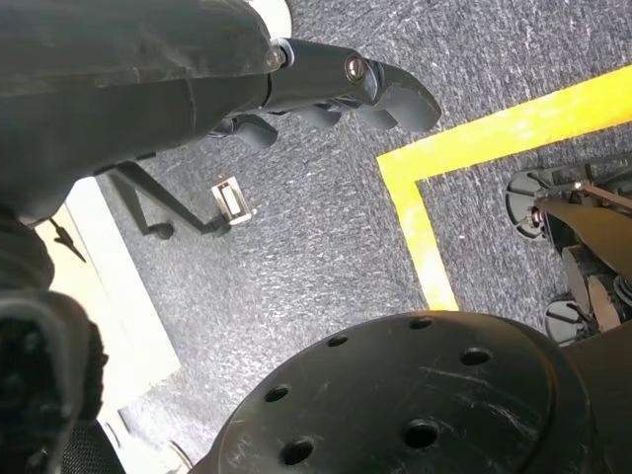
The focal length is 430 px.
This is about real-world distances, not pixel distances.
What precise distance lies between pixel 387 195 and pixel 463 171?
10.5cm

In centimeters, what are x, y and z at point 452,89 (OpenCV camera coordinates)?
(15.4, -16.6, 47.3)

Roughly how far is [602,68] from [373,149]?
258 mm

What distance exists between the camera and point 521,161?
0.462 m

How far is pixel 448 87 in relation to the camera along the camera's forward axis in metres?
0.475

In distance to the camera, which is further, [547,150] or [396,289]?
[396,289]

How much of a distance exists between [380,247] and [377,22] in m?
0.285

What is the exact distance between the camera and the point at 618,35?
380mm

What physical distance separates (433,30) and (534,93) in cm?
12.9

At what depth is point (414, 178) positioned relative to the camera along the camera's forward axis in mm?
536

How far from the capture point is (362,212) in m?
0.593

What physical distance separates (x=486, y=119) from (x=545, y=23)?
0.346 feet

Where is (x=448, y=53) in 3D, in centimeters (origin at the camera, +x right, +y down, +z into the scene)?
(14.6, -20.1, 46.1)

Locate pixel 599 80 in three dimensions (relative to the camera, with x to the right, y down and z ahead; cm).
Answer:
(27.6, -15.3, 40.0)

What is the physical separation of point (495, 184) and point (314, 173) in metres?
0.245

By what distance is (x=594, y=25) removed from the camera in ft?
1.269

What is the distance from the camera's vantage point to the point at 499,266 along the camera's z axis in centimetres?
51.5

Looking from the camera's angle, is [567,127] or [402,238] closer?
[567,127]

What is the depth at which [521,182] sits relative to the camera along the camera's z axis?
464mm

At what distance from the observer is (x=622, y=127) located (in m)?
0.403
